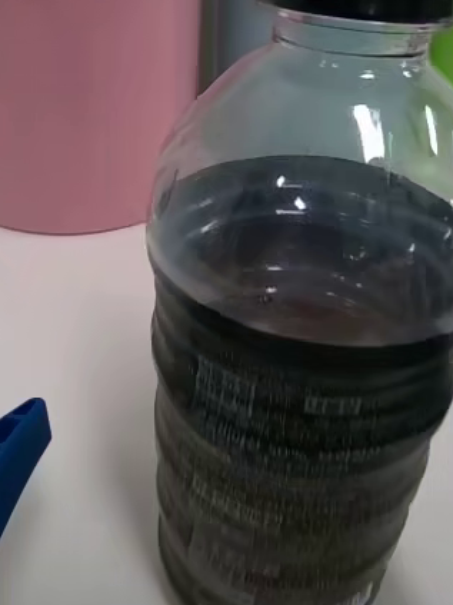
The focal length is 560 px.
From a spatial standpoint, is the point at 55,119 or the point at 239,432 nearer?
the point at 239,432

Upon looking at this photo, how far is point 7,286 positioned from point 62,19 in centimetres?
13.1

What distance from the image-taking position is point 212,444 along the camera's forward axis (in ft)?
0.366

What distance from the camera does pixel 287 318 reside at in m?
0.087

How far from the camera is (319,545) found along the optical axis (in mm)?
122

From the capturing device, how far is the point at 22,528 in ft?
0.617

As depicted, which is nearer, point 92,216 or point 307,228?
point 307,228

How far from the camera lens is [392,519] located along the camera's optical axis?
12.9cm

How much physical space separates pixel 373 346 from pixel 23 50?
0.803ft

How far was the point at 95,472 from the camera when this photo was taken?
205 mm

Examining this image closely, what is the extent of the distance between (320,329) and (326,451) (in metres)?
0.028

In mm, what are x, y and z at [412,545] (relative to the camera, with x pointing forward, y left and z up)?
(185, -60, -79)

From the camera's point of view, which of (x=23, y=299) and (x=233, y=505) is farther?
(x=23, y=299)

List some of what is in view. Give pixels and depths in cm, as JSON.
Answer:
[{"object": "PET bottle", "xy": [327, 278], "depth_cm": 8.5}]

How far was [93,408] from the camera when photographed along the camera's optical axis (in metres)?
0.228

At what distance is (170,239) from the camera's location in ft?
0.315

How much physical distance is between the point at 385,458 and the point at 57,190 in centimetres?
25.0

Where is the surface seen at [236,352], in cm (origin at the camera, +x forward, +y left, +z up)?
(9.4, -0.2, -0.8)
